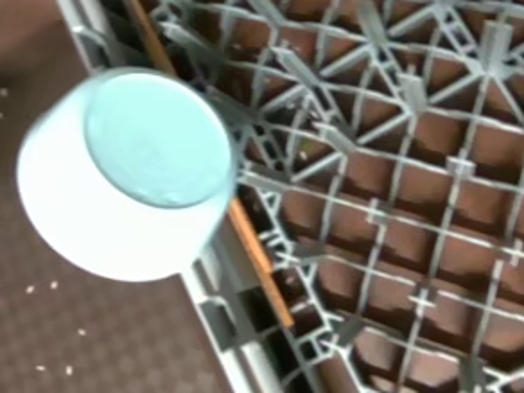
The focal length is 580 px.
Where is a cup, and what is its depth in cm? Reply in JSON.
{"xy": [128, 149], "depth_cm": 29.2}
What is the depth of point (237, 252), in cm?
39.0
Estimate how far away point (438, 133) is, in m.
0.389
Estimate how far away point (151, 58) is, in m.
0.445
